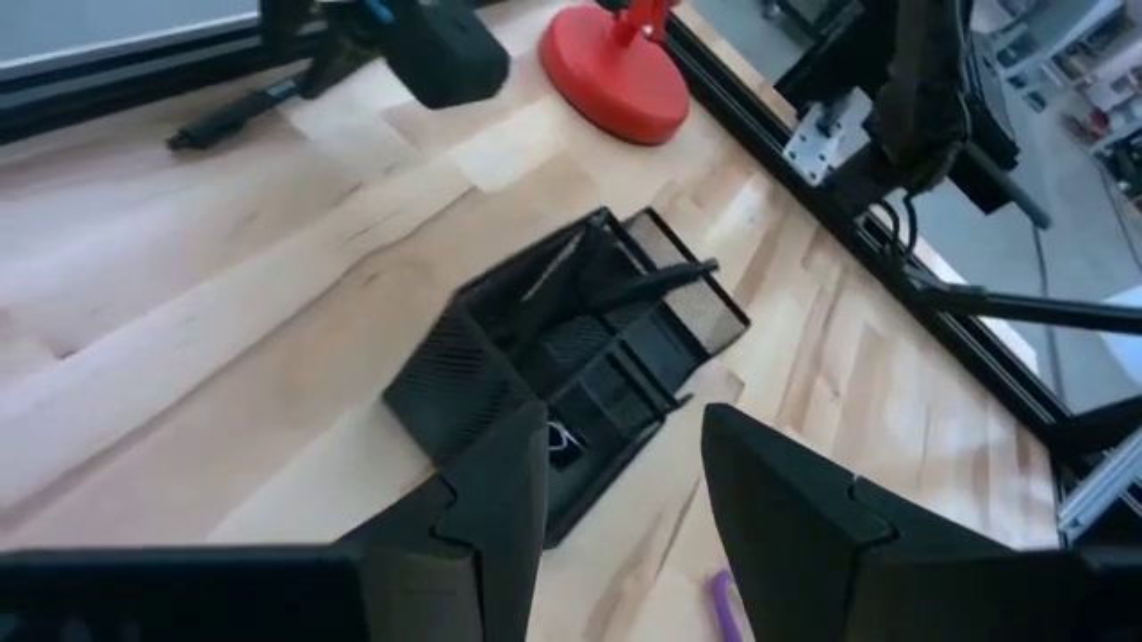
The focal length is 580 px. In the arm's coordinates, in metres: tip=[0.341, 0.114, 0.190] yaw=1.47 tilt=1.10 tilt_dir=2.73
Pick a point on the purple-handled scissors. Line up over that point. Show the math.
Purple-handled scissors: at (723, 605)
Going straight down, the gripper lands at: (370, 616)
Offset right in the picture ≈ 0.191 m
Offset up in the picture ≈ 0.023 m
Picture right, in the arm's axes = (cos(yaw), sin(yaw)) = (cos(1.47), sin(1.47)) = (0.101, 0.995)
Picture up, in the arm's axes = (-sin(yaw), cos(yaw)) = (-0.995, 0.101)
Move = offset right * picture right + offset up * picture up = 0.191 * (0.101, 0.995) + 0.023 * (-0.995, 0.101) = (-0.004, 0.192) m
Goal = tip + move = (0.341, 0.114) + (-0.004, 0.192) = (0.337, 0.306) m
Distance to move = sqrt((-0.004)^2 + 0.192^2) = 0.192 m
Lined up already (within 0.02 m)? 0.192 >= 0.02, so no
